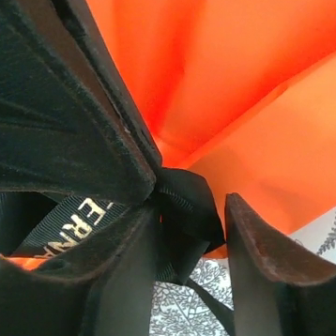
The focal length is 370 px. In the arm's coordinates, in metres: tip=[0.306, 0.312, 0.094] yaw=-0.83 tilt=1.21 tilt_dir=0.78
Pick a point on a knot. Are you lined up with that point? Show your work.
Knot: at (180, 230)
Going straight down, the gripper lands at: (192, 200)
Gap right in the image: about -0.002 m
Gap up in the image: about -0.013 m
Image right, in the arm's axes = (cos(yaw), sin(yaw)) = (cos(-0.83), sin(-0.83)) = (0.675, -0.738)
Image up, in the arm's axes = (-sin(yaw), cos(yaw)) = (0.738, 0.675)
Move = gap right * image right + gap up * image up = -0.002 * (0.675, -0.738) + (-0.013) * (0.738, 0.675) = (-0.011, -0.007) m
Target = tip + move = (0.306, 0.312) + (-0.011, -0.007) = (0.295, 0.305) m
Length of the move = sqrt((-0.011)^2 + (-0.007)^2) = 0.013 m
Lined up (within 0.02 m)? 0.013 < 0.02, so yes
